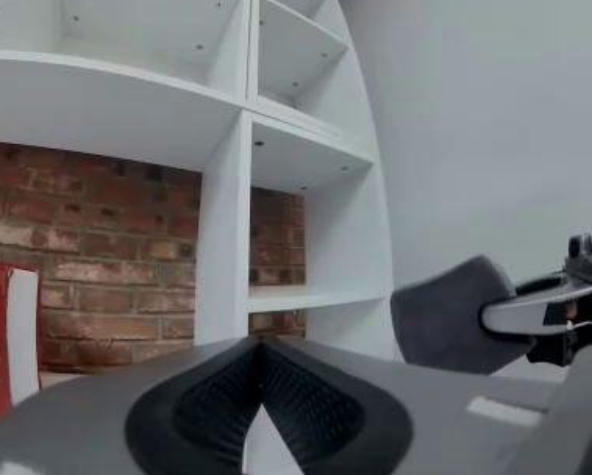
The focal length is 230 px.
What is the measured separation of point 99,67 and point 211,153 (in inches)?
9.56

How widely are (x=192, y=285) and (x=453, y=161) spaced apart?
0.790 m

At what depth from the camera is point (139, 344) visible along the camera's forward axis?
0.418 m

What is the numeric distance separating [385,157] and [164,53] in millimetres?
778

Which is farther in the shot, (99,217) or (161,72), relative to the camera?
(161,72)

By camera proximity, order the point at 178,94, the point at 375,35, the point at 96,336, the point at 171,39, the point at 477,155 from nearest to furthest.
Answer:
the point at 178,94
the point at 96,336
the point at 171,39
the point at 477,155
the point at 375,35

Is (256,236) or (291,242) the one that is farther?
(291,242)

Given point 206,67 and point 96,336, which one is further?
point 206,67

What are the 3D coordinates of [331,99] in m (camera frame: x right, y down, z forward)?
(0.100, -0.355, 0.555)

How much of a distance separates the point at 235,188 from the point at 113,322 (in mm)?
401

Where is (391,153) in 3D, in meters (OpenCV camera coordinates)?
(0.348, -0.295, 0.804)

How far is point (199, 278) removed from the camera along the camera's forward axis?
0.408 m

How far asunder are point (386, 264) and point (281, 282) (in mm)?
320

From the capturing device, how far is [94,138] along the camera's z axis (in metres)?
0.300

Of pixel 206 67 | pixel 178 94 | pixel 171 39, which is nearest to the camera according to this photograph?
pixel 178 94

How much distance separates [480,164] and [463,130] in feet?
0.387

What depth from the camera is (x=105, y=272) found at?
0.395 m

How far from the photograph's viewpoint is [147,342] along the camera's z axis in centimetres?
43.0

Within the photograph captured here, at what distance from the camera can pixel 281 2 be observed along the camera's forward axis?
56.7cm

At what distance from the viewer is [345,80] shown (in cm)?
51.5

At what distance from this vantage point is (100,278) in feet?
1.270

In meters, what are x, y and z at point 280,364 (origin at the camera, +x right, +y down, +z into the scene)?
(-0.005, 0.051, 0.089)

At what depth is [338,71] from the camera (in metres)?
0.534
